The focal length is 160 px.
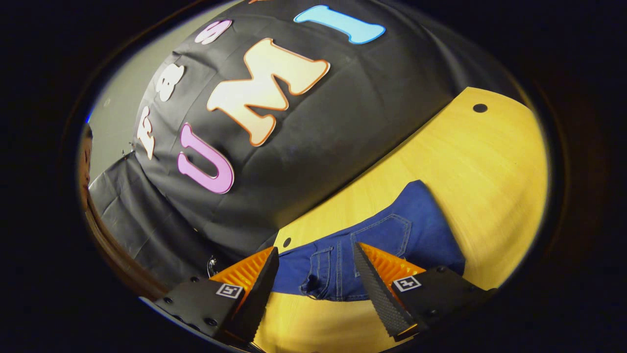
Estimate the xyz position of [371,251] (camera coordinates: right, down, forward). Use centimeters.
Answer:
(5.4, 7.5, 12.5)

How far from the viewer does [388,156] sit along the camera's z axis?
44.1 cm

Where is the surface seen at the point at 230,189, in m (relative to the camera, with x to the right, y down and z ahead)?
(-0.322, 0.043, 0.552)

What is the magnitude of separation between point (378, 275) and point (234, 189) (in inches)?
22.97

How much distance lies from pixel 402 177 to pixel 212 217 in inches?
32.32

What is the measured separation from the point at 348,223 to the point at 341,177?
7.22 inches

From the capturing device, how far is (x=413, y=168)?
32.6cm

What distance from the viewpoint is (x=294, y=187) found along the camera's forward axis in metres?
0.537

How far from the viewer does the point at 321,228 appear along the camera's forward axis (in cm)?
46.0

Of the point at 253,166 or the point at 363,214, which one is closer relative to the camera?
the point at 363,214

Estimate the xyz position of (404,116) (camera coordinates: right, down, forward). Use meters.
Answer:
(0.267, -0.210, 0.369)

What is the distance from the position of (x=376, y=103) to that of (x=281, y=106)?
26.8 cm

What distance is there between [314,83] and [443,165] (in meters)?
0.395

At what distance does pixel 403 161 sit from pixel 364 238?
0.841 ft

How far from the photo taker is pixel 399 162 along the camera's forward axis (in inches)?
15.09

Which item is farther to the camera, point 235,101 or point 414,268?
point 235,101

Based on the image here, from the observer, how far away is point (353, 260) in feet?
0.848

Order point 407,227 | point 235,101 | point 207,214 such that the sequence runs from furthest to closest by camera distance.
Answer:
1. point 207,214
2. point 235,101
3. point 407,227

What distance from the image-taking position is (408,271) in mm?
79

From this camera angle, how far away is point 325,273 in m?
0.283

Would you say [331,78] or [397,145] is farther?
[397,145]

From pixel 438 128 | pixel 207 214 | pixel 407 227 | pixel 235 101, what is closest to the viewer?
pixel 407 227

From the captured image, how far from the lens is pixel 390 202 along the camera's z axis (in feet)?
1.058
